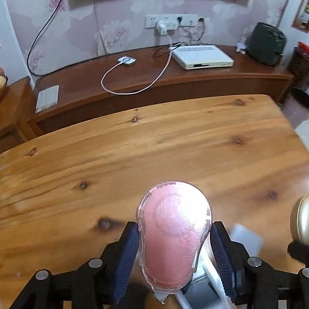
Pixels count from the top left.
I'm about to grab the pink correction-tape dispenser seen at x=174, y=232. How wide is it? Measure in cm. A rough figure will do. That'd be about 4 centimeters.
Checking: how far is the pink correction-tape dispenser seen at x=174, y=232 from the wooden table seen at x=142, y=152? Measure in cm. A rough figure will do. About 20 centimeters, straight-line.
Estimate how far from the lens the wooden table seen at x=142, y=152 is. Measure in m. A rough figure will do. That's 0.29 meters.
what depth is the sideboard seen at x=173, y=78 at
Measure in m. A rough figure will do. Depth: 0.83 meters.
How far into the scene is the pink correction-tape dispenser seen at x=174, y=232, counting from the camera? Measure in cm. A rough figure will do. Looks like 11 centimeters.
